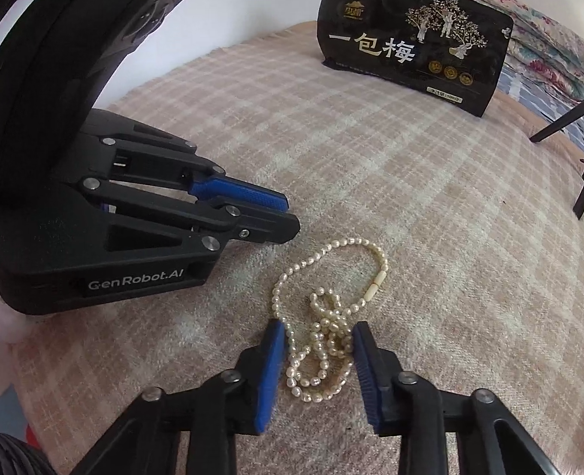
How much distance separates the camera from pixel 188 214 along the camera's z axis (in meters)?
0.095

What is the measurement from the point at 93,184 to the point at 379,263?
13.7 centimetres

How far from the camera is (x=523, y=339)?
3.93 inches

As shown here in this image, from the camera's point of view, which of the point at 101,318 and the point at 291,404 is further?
the point at 101,318

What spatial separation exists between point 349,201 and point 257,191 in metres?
0.058

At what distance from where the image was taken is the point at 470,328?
109mm

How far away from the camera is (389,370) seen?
0.076 meters

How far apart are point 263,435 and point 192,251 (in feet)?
0.277

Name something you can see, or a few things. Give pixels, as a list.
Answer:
- pearl necklace [330, 316]

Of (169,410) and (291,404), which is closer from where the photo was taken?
(169,410)

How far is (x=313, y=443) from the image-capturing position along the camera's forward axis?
0.089 m

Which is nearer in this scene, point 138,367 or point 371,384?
point 371,384

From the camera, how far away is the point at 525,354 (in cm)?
9.4

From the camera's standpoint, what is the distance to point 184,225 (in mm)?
95

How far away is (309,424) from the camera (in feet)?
0.307

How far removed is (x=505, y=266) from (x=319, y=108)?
0.206 metres

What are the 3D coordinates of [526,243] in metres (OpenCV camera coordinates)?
(0.169, 0.000, 0.136)

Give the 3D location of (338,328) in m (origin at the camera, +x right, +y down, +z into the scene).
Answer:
(0.021, 0.042, 0.115)
